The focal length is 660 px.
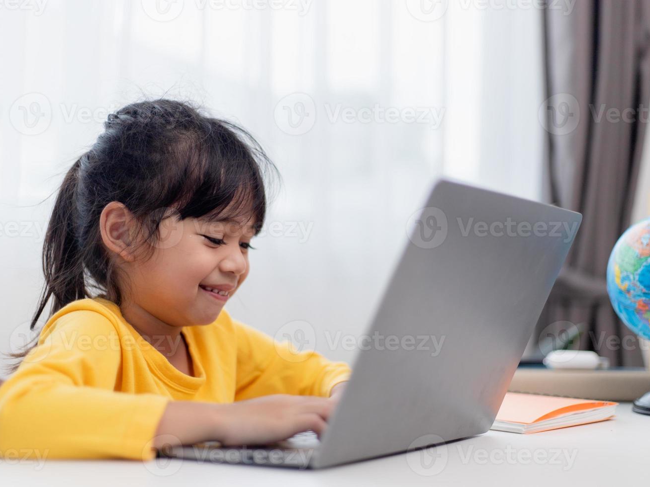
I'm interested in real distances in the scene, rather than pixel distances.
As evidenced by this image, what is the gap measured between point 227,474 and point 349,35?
1.42m

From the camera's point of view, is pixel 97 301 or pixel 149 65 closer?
pixel 97 301

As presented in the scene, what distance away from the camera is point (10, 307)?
142 cm

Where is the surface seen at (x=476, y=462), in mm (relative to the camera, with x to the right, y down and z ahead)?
(146, 211, 640)

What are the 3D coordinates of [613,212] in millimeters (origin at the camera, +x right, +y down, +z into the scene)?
(852, -90, 1951)

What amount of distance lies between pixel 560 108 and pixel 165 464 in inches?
68.5

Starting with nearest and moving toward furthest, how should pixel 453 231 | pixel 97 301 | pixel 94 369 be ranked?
pixel 453 231, pixel 94 369, pixel 97 301

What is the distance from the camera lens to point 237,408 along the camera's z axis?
638mm

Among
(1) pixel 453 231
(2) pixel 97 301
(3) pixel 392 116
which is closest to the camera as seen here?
(1) pixel 453 231

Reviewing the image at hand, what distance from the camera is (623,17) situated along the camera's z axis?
195 centimetres

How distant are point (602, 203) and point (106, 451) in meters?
1.72

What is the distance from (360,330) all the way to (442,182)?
4.20ft

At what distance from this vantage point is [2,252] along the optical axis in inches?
56.2

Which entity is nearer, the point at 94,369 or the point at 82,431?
the point at 82,431

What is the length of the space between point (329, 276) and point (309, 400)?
105cm

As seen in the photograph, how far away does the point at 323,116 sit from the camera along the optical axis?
5.63 ft

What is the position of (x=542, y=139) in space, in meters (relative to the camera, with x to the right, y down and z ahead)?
(0.66, -0.31, 2.00)

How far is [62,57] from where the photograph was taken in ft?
4.84

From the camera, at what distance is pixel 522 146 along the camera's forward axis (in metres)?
2.01

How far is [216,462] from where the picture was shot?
1.96 feet

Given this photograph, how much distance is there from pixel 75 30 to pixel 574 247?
1.46 meters

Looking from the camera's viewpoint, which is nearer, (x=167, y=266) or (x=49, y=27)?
(x=167, y=266)

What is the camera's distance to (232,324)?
113 cm
